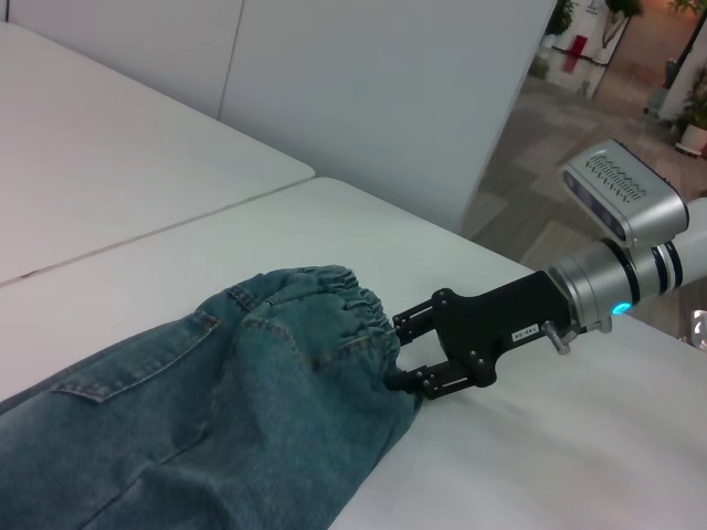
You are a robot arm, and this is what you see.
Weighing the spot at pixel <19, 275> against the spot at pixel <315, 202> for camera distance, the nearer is the spot at pixel <19, 275>.
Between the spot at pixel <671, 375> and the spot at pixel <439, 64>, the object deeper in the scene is the spot at pixel <439, 64>.
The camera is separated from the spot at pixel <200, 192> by 74.0 cm.
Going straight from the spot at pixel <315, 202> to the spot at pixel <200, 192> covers 14.4 cm.
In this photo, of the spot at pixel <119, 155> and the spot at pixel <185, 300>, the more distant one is the spot at pixel <119, 155>.
